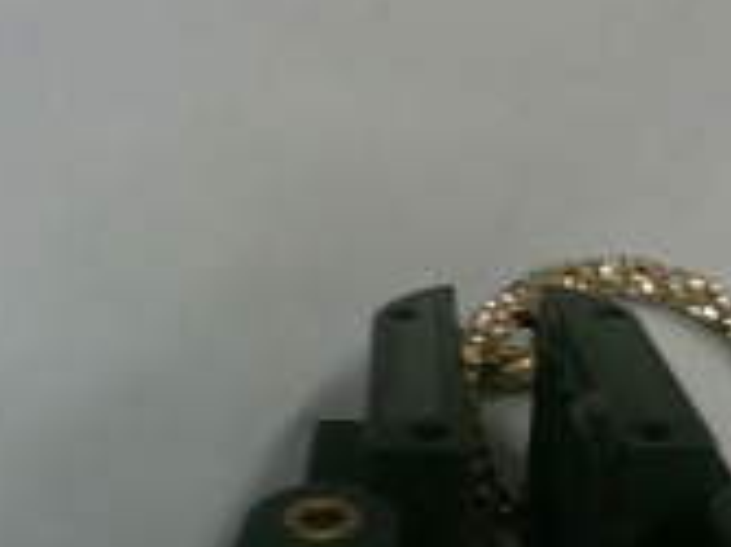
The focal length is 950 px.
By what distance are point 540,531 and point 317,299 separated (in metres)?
0.046

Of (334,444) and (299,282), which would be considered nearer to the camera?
(334,444)

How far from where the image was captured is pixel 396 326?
9.3cm

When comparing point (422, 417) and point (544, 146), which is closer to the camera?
point (422, 417)

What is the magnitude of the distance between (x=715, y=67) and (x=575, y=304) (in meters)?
0.066

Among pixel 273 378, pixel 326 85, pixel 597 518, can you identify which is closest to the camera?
pixel 597 518

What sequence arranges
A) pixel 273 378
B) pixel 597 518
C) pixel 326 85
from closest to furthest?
1. pixel 597 518
2. pixel 273 378
3. pixel 326 85

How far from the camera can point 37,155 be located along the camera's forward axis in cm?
13.6

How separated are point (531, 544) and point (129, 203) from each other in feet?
0.239

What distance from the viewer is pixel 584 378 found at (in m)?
0.083

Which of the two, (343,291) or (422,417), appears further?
(343,291)

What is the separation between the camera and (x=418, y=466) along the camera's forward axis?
73mm

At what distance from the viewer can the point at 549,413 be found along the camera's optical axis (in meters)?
0.088

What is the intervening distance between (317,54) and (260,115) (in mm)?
14

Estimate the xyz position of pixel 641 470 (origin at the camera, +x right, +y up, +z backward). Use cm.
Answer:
(2.1, -1.5, -7.2)

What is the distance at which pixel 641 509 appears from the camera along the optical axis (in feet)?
0.237

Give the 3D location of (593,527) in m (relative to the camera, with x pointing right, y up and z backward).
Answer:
(0.018, -0.020, -0.074)

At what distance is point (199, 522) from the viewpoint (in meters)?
0.108

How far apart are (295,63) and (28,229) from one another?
0.045 m

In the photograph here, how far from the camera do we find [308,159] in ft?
0.441

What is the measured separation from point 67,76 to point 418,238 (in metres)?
0.058

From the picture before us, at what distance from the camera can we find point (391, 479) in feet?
0.241

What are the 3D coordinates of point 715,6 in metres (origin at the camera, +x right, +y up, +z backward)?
(0.054, 0.041, -0.148)
